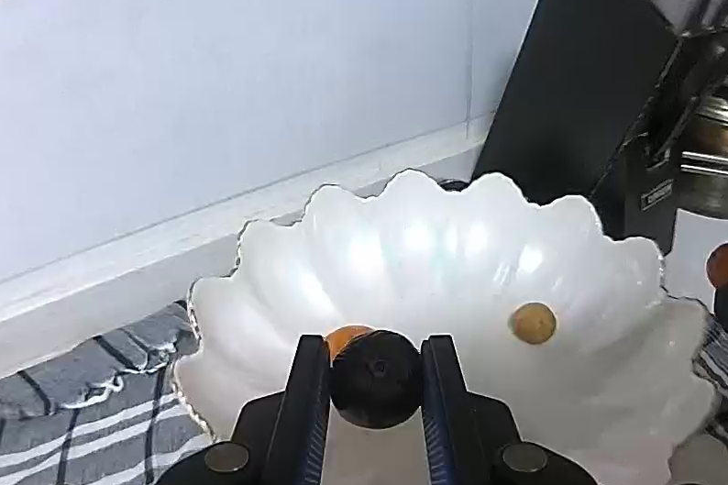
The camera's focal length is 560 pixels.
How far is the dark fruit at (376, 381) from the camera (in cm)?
12.6
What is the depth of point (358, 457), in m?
0.279
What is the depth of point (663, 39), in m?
0.282
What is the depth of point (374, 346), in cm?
11.9
